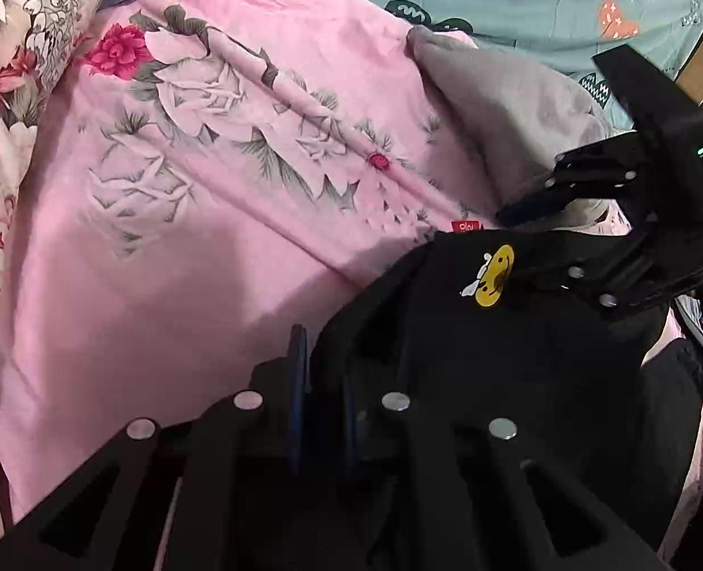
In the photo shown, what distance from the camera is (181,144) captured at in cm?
16.4

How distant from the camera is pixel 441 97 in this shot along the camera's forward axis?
0.295 metres

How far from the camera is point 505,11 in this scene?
37.5 centimetres

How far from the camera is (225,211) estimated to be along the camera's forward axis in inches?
6.48

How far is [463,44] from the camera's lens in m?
0.264

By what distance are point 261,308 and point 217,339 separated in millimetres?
26

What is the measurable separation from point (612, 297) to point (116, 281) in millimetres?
255

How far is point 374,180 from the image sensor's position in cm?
22.0

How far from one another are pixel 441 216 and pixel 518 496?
20.5 cm

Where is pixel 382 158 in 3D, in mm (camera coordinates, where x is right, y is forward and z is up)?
(22, 227, 86)

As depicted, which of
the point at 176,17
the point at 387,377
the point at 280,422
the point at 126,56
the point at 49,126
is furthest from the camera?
the point at 176,17

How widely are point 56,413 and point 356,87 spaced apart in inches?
11.52

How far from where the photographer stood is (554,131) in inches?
10.80

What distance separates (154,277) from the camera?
0.450 ft

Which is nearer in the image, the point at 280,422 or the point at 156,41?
the point at 280,422

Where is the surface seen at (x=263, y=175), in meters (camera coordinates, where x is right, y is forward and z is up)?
(-0.049, 0.183, 0.061)

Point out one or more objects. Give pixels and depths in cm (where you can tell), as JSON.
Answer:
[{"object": "grey garment", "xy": [516, 111], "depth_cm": 24.2}, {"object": "small red tag", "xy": [468, 228]}, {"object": "pink floral sheet", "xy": [183, 236], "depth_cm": 15.0}]

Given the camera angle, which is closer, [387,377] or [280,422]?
[280,422]
